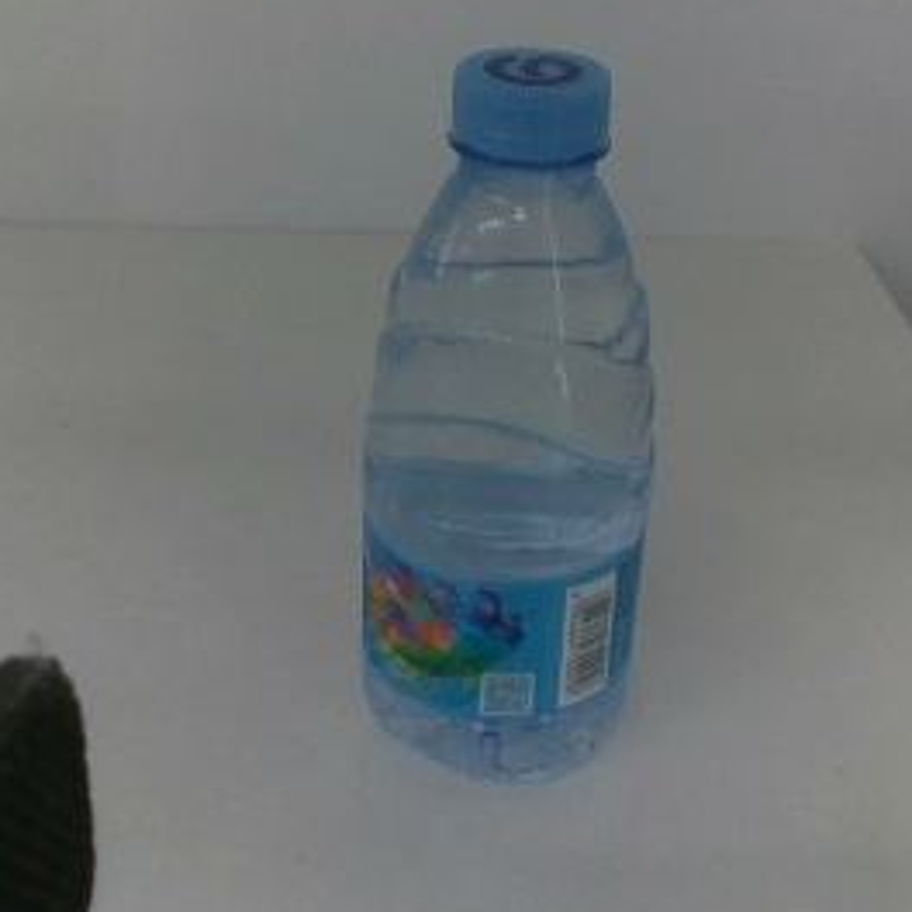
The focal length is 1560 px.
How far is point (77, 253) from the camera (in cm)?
61.9
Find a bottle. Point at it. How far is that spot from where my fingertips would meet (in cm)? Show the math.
Where the fingertips would meet: pixel (557, 789), depth ≈ 11.9 cm
Bottle: pixel (509, 405), depth ≈ 32.5 cm
Ahead = object depth - fingertip depth = 32.5 - 11.9 = 20.6 cm
Right of the fingertips ≈ 0.3 cm
Down from the fingertips ≈ -2.4 cm
Straight-line distance = √(ahead² + right² + down²) = √(20.6² + 0.3² + (-2.4)²) = 20.7 cm
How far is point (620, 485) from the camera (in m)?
0.34
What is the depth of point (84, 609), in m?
0.42
